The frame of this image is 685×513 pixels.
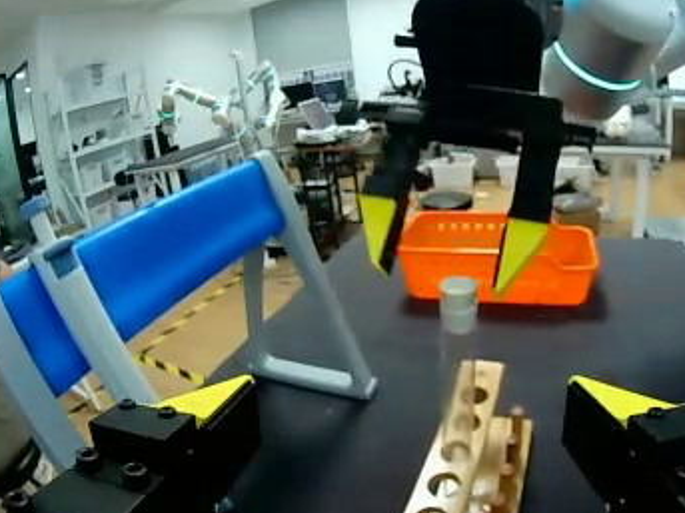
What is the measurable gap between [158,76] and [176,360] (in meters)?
4.137

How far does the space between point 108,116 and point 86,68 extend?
0.641m

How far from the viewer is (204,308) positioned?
238.1cm

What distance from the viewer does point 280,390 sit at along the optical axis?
49.3 centimetres

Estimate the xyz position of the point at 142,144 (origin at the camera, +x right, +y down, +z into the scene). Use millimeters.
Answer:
(-2482, -1298, 4658)

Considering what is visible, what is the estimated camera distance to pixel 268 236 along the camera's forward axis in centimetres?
37.6

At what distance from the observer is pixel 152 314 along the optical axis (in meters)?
0.262

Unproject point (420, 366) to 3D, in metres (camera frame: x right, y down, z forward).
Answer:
(0.090, 0.132, 0.490)

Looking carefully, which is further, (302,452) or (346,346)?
(346,346)

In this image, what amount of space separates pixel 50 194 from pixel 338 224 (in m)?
3.497

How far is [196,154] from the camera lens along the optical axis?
3234mm

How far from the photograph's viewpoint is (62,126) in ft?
11.917

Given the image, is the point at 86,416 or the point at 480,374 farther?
the point at 86,416

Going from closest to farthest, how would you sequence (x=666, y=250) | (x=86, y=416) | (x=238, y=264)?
(x=666, y=250) < (x=86, y=416) < (x=238, y=264)

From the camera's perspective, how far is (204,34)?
516.2 cm

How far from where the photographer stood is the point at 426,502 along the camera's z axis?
0.232m

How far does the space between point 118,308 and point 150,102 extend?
528.7cm

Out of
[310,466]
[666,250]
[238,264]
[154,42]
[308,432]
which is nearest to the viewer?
[310,466]

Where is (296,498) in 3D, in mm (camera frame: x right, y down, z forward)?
(-49, 221, 344)

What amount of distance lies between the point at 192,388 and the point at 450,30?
6.008 feet

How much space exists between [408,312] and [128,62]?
509.8cm

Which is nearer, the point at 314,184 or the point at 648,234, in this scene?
the point at 648,234

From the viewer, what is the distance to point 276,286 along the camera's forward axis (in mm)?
2508
